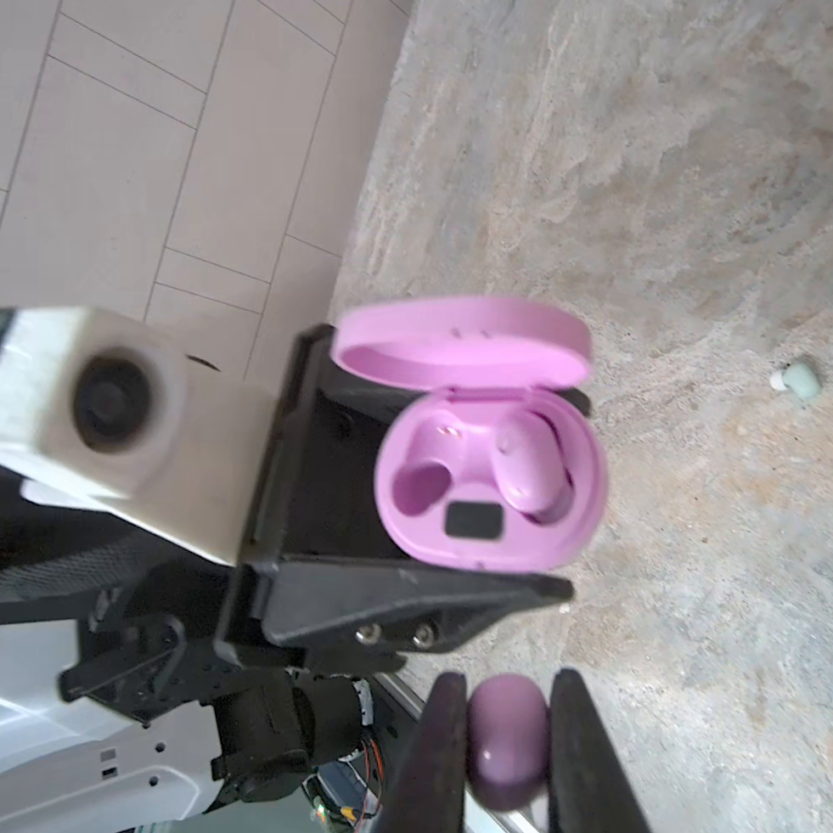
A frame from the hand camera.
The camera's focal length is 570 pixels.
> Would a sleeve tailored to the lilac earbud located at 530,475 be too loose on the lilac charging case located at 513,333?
No.
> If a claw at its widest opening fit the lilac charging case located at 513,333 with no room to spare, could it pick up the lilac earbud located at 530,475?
Yes.
